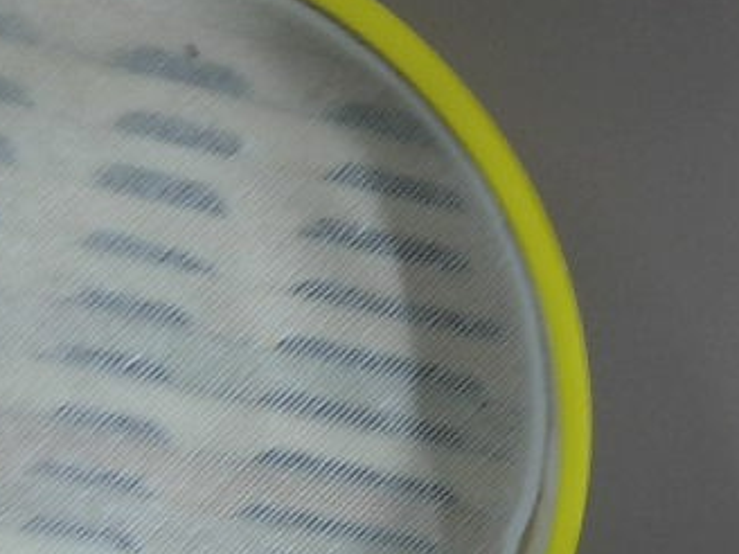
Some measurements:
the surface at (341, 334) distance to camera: 25.5 centimeters
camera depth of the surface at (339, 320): 25.4 centimeters
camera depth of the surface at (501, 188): 24.1 centimeters
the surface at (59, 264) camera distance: 25.2 centimeters
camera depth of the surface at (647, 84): 26.7 centimeters
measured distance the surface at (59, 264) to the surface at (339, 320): 6.7 centimeters
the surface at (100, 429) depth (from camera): 25.6 centimeters
